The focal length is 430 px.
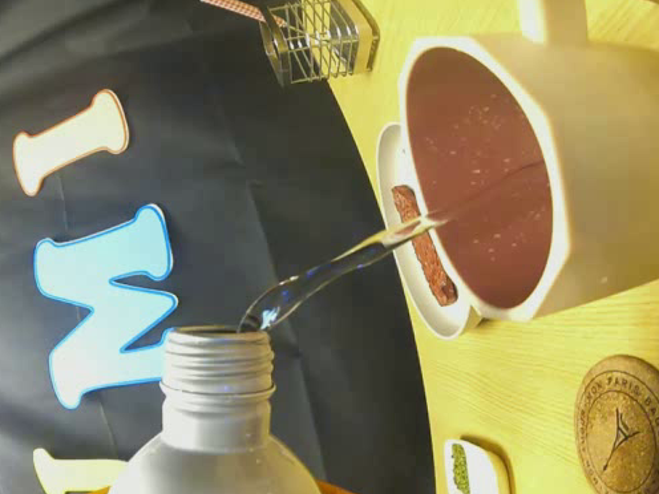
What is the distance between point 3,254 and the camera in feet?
2.279

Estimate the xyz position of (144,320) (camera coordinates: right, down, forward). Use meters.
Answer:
(-0.290, 0.131, 0.633)

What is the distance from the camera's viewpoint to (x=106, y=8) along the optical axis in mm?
721

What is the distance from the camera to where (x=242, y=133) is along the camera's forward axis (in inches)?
27.85

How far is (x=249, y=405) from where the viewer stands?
0.095 metres

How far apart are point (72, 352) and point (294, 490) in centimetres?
69.8

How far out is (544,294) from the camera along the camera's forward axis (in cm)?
7.6

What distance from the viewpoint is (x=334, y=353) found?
613mm

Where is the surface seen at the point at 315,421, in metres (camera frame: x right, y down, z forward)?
(-0.011, 0.288, 0.588)

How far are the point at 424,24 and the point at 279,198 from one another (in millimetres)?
433

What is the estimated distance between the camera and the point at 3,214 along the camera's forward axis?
2.355 feet

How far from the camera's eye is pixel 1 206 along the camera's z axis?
72.4 centimetres

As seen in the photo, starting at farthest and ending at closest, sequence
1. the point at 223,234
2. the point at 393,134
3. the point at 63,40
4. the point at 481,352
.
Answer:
the point at 63,40, the point at 223,234, the point at 393,134, the point at 481,352

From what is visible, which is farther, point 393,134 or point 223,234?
point 223,234

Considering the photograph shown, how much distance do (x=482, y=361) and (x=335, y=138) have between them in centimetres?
47.9

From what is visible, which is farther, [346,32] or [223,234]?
[223,234]

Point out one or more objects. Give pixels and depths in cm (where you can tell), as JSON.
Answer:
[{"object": "white saucer", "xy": [416, 283], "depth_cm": 41.5}, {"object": "cup", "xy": [630, 177]}]

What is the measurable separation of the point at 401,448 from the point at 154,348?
422 mm
